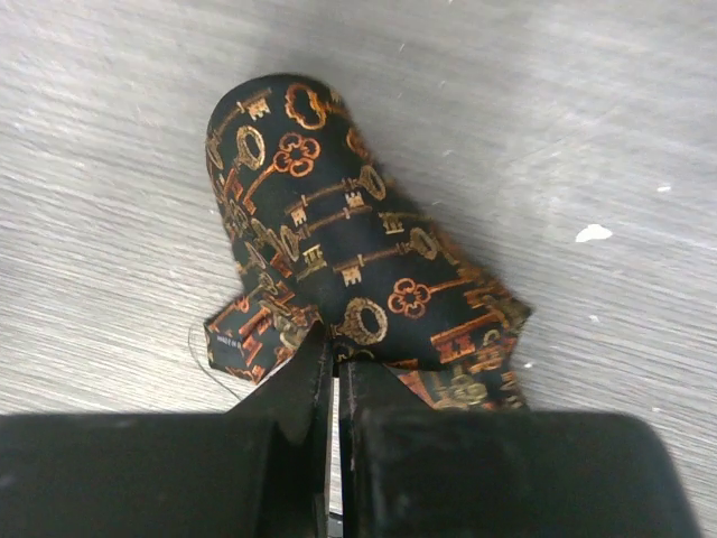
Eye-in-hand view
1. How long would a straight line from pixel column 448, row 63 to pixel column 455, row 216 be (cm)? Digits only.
5.4
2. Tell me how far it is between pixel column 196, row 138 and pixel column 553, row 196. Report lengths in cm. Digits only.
13.3
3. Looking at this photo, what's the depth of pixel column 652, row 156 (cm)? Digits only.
16.8
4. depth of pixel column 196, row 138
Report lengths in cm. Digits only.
18.0
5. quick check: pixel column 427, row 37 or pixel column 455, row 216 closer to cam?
pixel column 427, row 37
